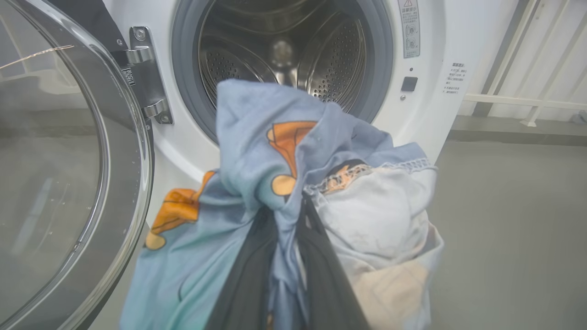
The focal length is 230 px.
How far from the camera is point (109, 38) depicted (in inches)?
9.89

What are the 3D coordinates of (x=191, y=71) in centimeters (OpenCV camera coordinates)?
(-14.1, -12.5, 32.1)

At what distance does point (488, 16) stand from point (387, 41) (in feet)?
0.446

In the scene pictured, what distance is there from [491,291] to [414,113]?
501mm

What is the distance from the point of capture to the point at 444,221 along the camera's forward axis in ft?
2.320

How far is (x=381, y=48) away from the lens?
1.040 feet

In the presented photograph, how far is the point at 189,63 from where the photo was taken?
1.032 feet

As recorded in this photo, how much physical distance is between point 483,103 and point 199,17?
61.17 inches

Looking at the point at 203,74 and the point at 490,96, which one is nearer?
the point at 203,74

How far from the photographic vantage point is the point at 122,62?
26.9 centimetres

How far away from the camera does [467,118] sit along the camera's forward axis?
4.195 feet

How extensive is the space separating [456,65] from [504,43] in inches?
43.54

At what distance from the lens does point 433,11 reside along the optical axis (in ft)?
0.951

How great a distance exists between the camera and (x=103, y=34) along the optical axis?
0.243 m

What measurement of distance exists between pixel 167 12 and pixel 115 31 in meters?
0.066

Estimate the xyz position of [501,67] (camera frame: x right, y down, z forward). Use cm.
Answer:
(105.3, -46.2, 108.5)

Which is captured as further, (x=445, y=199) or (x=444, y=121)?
(x=445, y=199)

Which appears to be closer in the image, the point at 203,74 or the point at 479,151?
the point at 203,74

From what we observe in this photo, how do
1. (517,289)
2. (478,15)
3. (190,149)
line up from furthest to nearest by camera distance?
1. (517,289)
2. (190,149)
3. (478,15)

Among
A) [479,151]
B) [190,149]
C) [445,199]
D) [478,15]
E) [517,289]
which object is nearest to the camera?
[478,15]

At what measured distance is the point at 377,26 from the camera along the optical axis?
0.301 metres

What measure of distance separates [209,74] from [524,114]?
1685mm

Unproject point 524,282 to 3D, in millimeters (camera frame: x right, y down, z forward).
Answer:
(589, 310, 534)
